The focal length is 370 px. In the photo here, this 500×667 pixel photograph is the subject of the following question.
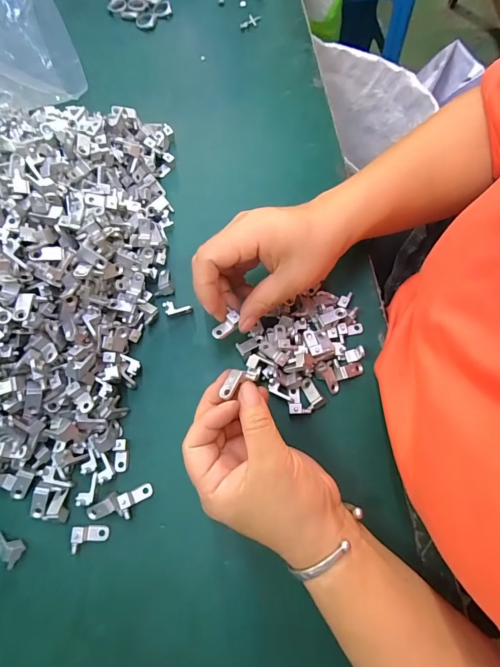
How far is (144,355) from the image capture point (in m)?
0.31

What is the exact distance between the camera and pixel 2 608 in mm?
262

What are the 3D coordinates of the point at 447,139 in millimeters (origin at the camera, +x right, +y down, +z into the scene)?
(154, -152, 286)

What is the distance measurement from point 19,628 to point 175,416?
0.548 ft

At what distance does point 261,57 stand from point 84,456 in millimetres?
444

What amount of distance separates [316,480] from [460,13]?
68.60 inches

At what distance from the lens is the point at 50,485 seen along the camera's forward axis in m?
0.28

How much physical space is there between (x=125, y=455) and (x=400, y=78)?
1.879 feet

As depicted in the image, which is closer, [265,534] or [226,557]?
[265,534]

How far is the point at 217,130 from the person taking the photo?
38.6 cm

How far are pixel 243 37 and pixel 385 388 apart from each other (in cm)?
41.7

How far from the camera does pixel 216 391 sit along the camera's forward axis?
255 mm

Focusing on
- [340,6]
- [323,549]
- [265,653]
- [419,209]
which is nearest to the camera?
[323,549]

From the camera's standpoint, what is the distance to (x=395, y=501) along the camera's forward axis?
28.5 cm

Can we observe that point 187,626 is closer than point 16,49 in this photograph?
Yes

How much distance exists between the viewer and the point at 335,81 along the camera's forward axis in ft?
1.81

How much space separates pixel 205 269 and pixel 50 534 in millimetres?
220

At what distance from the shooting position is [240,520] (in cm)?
22.5

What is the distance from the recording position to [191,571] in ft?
0.88

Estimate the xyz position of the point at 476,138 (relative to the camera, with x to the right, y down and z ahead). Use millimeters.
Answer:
(172, -149, 279)

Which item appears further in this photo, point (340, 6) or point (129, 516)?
point (340, 6)

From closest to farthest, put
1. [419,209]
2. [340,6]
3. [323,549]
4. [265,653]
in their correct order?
1. [323,549]
2. [265,653]
3. [419,209]
4. [340,6]

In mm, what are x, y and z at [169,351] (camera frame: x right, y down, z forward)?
(-67, 15, 315)
